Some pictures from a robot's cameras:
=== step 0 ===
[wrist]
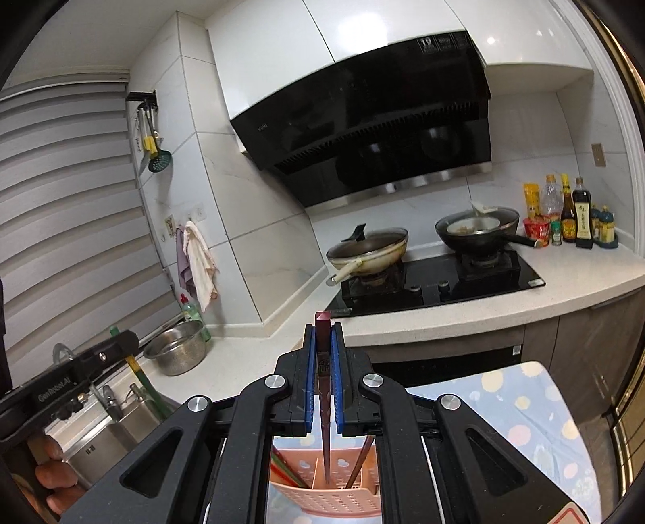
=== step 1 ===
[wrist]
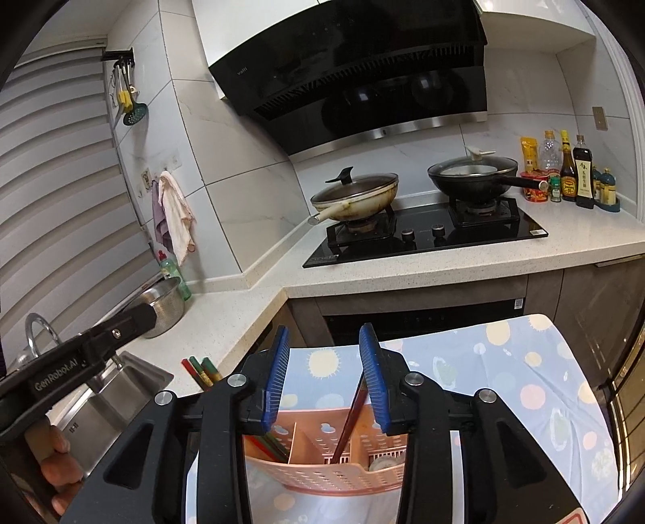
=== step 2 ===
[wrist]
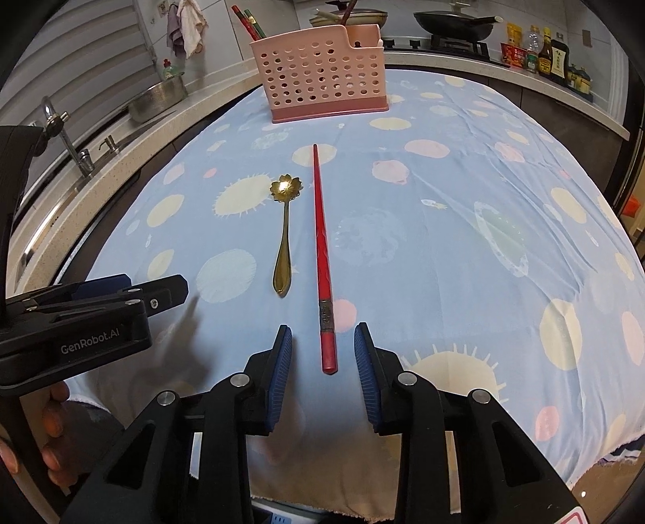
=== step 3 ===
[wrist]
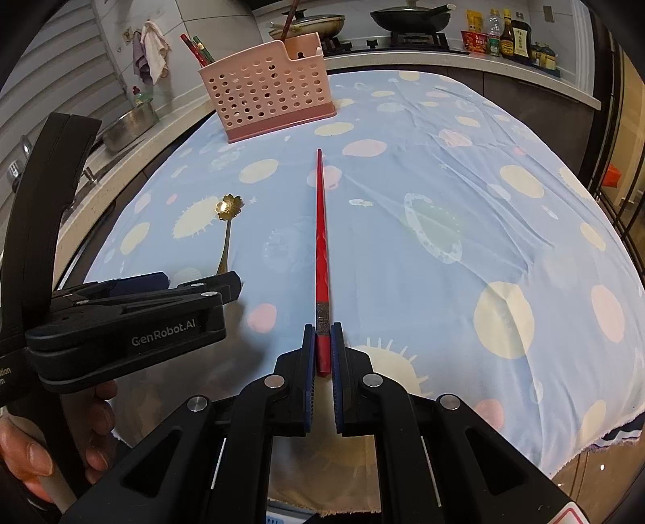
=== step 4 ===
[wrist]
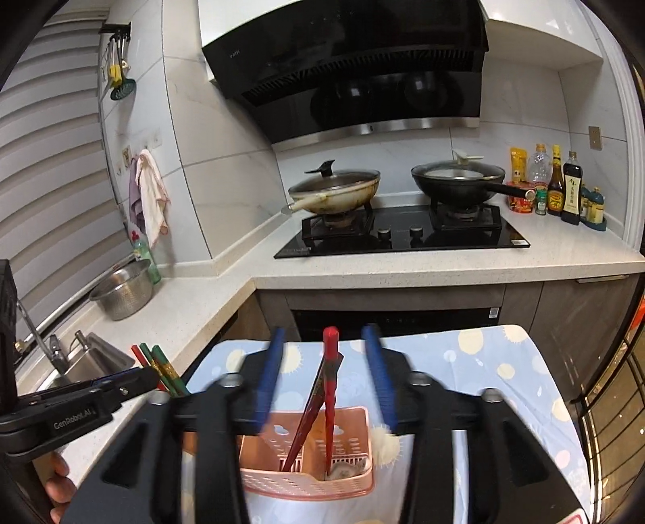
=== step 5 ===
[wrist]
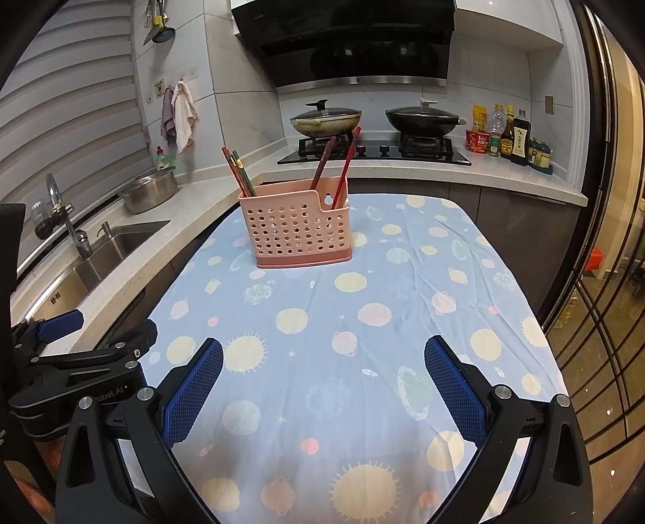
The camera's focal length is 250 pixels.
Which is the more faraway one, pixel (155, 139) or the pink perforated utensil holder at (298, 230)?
pixel (155, 139)

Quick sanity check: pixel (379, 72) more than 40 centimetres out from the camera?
yes

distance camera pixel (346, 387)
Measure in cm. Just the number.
26.7

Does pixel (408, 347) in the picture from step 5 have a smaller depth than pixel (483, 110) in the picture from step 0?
yes

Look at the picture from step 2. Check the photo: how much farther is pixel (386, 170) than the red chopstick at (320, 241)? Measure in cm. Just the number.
4.2

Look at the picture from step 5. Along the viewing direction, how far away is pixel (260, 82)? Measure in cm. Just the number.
95.3

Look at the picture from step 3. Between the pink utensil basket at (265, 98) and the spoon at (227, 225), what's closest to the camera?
spoon

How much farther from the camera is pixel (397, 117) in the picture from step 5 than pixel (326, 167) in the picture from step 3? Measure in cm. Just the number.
60.1

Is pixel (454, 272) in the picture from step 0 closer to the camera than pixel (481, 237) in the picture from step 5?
no

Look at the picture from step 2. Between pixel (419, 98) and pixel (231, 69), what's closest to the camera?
pixel (419, 98)

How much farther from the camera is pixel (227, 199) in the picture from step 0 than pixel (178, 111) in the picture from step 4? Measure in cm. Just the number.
23.8

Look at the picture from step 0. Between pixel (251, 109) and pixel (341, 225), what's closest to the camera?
pixel (251, 109)

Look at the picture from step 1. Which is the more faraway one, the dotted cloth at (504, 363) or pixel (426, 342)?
pixel (426, 342)

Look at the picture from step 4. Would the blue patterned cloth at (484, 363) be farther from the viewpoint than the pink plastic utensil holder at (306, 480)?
yes

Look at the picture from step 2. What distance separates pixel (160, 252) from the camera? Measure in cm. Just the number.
19.8

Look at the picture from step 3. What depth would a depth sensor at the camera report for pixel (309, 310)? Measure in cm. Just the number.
14.3

